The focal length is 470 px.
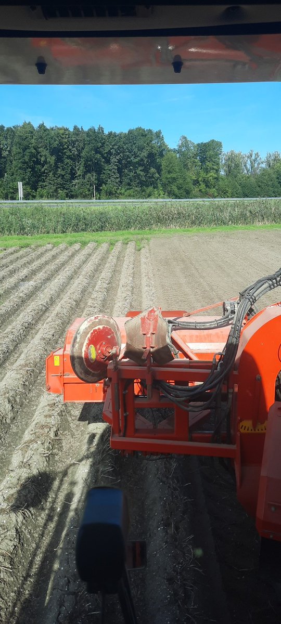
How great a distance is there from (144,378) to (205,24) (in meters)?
2.65

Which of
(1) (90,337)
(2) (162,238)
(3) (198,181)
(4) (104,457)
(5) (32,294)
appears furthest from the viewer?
(3) (198,181)

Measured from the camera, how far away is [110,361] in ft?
14.0

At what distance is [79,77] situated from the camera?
2.49 meters

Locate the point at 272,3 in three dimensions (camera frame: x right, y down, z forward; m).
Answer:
(0.55, -1.27, 1.93)

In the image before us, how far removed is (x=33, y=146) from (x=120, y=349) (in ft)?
150

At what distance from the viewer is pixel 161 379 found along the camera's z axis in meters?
3.96

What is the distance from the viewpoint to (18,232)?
2445 centimetres

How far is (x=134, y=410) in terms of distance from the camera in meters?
4.16

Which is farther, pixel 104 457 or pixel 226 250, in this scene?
pixel 226 250

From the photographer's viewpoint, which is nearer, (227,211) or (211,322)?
(211,322)

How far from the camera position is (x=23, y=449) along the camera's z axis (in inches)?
211

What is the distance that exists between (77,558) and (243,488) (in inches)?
101

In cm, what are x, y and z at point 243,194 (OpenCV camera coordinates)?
(1004, -1151, 4581)

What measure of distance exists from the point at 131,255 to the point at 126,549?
17.7m

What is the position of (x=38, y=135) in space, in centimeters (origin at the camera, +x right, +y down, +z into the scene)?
(-1038, -1793, 4759)

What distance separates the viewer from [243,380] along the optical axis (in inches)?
140

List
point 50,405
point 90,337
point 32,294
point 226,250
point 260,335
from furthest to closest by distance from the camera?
point 226,250
point 32,294
point 50,405
point 90,337
point 260,335

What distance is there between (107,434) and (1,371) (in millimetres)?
2924

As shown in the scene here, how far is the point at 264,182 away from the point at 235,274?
33.6 meters

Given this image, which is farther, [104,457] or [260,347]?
[104,457]

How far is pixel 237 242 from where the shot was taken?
21359 mm

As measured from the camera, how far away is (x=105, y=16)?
204 centimetres
